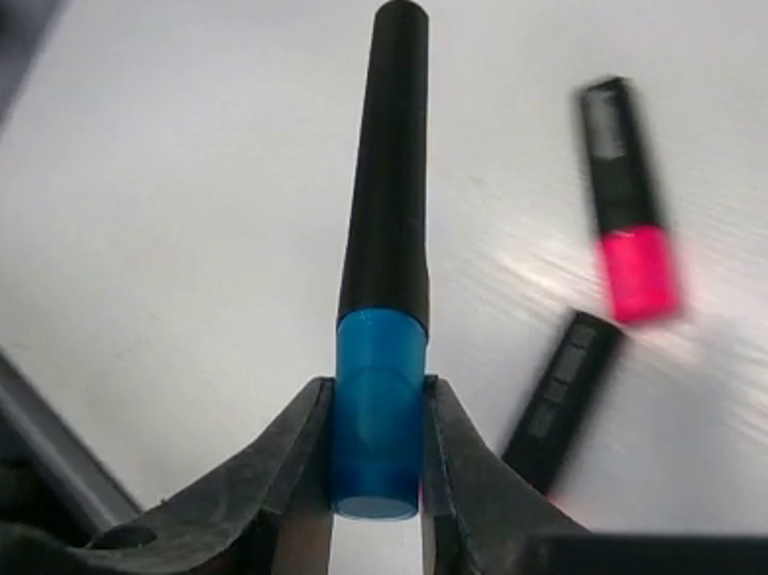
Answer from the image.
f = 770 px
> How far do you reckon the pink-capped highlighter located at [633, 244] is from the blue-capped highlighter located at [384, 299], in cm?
18.3 centimeters
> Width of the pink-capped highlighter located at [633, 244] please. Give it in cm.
2.3 centimeters
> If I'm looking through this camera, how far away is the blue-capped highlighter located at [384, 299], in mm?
136 millimeters
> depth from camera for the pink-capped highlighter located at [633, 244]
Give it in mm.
295 millimeters
